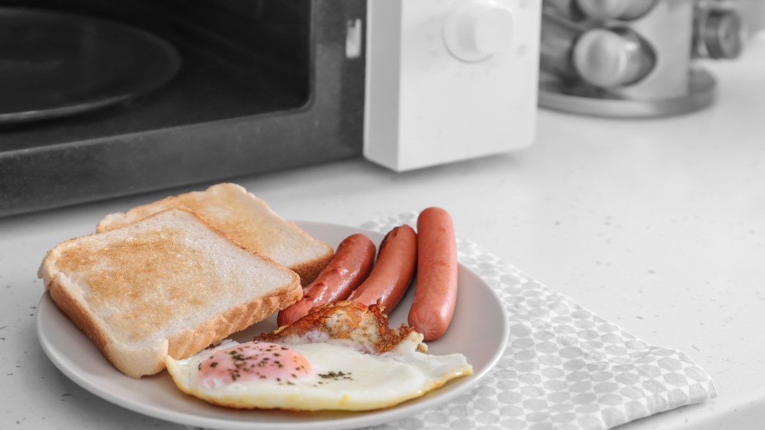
More than 970 millimeters between the camera and the sausage @ [435, 274]? True or false?
=> False.
Depth of the slice of white toast @ [162, 289] from the viewer?
=> 733 millimeters.
Say how far point [465, 38] is from the fried egg @ [319, 366].
=> 338 millimeters.
checking depth order, point [350, 0] or the egg yolk nearer the camera?
=> The egg yolk.
Work out which of point [391, 7] and the fried egg is closer to the camera.
=> The fried egg.
whether point [465, 38] is farther from the viewer than point [446, 279]
True or false?
=> True.
Measure the straight-line distance from the sausage @ [435, 274] to the egg yolk @ [254, 365].
=> 142 millimeters.
